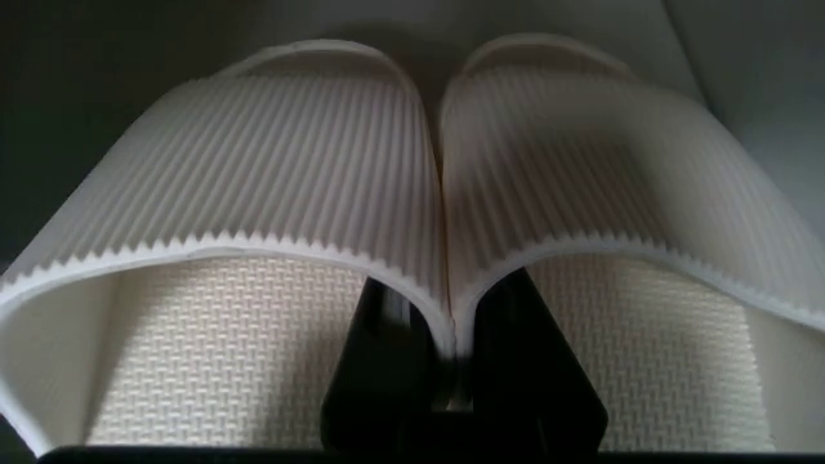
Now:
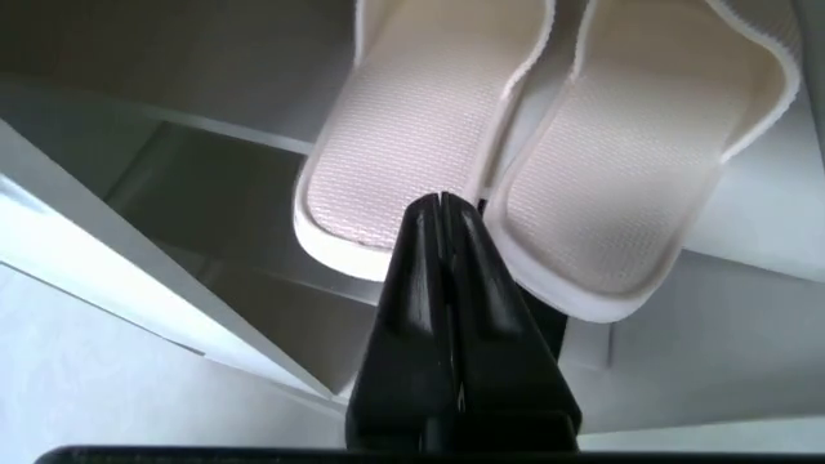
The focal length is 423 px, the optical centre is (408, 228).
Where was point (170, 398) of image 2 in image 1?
out of view
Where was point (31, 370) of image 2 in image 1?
out of view
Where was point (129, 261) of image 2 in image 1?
out of view
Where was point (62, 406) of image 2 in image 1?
out of view
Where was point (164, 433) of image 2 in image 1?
out of view
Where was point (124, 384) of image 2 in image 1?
out of view
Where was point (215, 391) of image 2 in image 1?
out of view
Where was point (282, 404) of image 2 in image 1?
out of view
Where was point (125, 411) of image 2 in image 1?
out of view
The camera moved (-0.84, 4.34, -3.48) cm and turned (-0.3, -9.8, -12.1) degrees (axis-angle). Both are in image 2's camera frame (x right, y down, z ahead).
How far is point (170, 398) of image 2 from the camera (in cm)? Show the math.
Same point in image 1: out of view, so can't triangulate
Depth by eye ≈ 74.5 cm
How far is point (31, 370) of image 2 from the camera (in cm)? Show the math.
Same point in image 1: out of view, so can't triangulate
Depth by eye ≈ 78.0 cm
